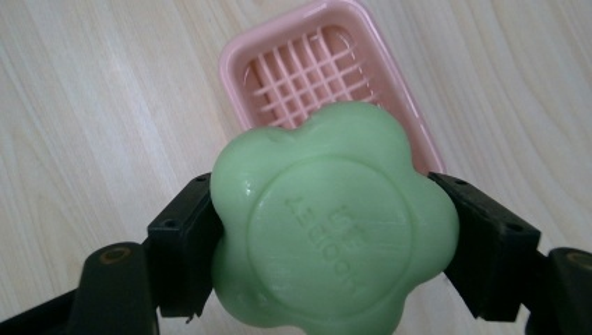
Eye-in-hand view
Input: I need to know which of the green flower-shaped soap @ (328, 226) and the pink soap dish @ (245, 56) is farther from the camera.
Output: the pink soap dish
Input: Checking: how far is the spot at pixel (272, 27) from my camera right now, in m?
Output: approx. 0.152 m
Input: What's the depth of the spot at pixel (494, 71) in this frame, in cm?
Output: approx. 18.5 cm
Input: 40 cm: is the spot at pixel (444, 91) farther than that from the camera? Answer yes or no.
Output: no
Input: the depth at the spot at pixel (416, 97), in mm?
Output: approx. 185 mm
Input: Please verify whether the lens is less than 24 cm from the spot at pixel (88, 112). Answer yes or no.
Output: yes
